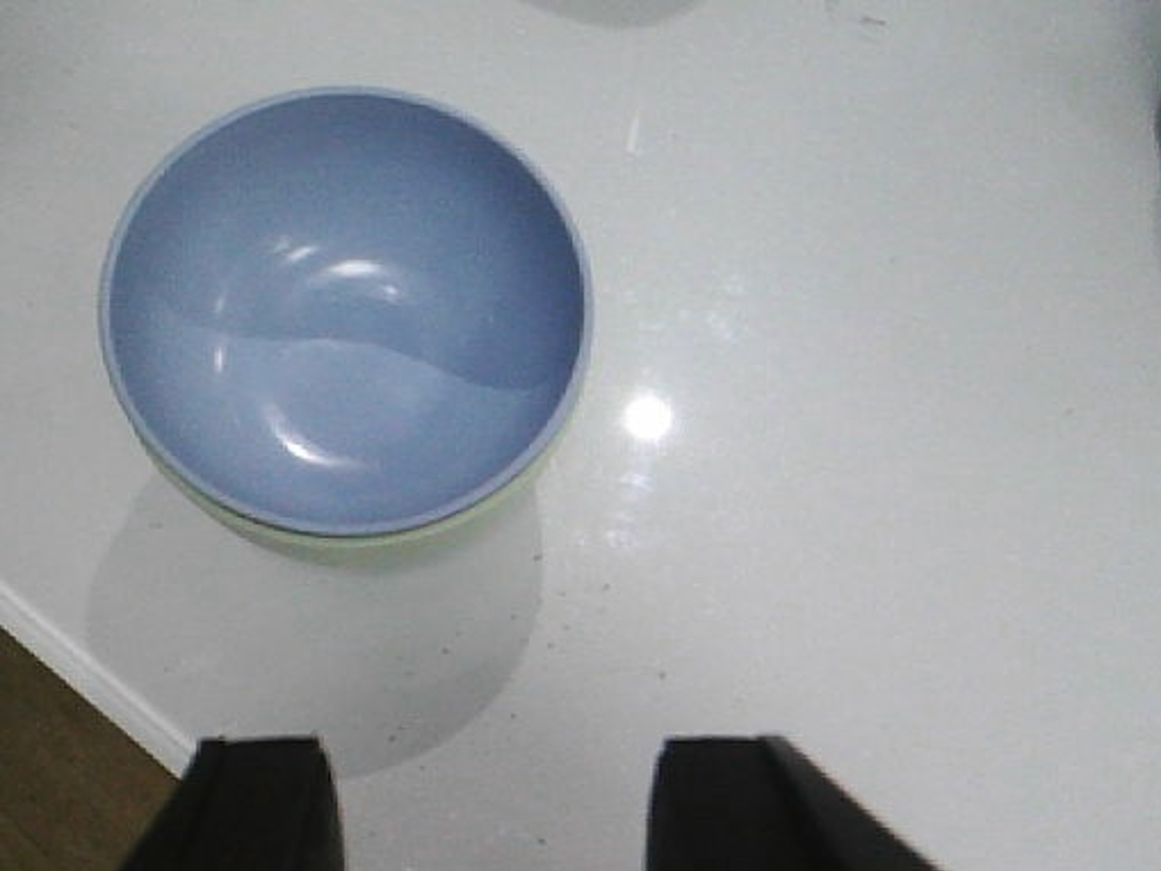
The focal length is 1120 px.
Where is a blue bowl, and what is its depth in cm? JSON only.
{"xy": [345, 313], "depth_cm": 36.9}
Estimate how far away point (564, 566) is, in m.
0.356
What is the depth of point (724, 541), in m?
0.359
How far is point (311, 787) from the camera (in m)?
0.104
